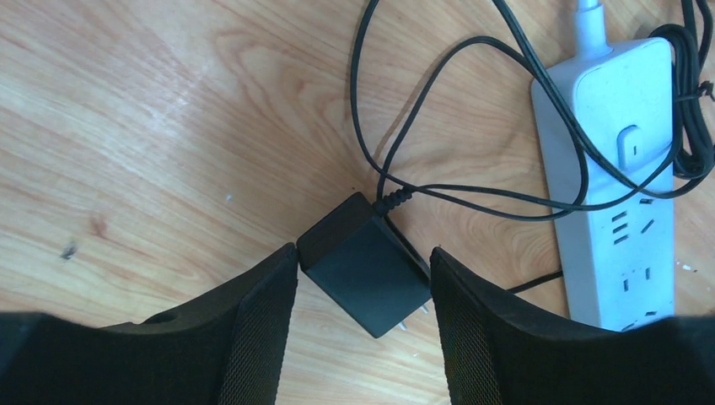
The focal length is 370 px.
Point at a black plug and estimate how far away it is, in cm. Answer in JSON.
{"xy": [358, 263], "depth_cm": 13.6}
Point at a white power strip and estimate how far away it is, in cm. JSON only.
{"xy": [614, 82], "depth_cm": 13.2}
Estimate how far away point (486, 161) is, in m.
0.164
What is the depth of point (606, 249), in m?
0.162
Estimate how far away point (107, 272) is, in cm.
13.8
